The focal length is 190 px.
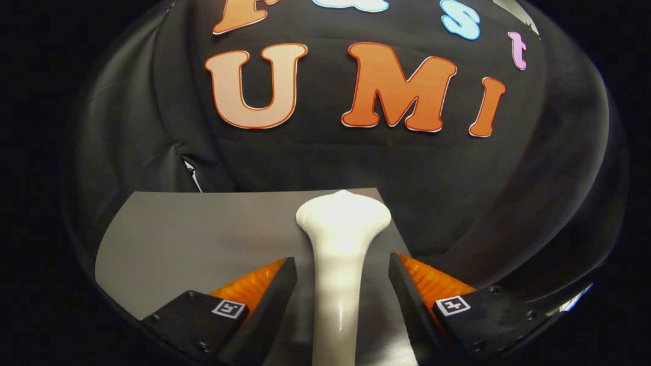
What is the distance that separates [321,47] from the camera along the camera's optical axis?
444mm

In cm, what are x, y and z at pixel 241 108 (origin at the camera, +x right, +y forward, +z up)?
(-29.9, 58.4, 29.3)

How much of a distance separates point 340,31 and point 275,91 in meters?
0.309

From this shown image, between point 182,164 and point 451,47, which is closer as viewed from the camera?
point 451,47

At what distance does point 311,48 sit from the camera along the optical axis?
44.5 cm

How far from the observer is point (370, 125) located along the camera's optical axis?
0.609m

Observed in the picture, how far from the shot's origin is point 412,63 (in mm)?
443

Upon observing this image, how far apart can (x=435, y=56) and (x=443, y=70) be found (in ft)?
0.211

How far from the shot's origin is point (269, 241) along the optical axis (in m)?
0.217

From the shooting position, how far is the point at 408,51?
416 mm

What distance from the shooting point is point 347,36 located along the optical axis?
1.345ft

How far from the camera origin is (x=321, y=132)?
0.644m

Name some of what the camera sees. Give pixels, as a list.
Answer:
- glossy white plastic garment steamer (338, 269)

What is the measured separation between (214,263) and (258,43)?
657 mm

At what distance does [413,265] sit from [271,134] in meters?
0.651

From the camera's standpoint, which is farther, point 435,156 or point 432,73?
point 435,156

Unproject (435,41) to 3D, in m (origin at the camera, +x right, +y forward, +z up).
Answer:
(0.335, 0.371, 0.519)

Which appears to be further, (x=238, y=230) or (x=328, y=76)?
(x=328, y=76)
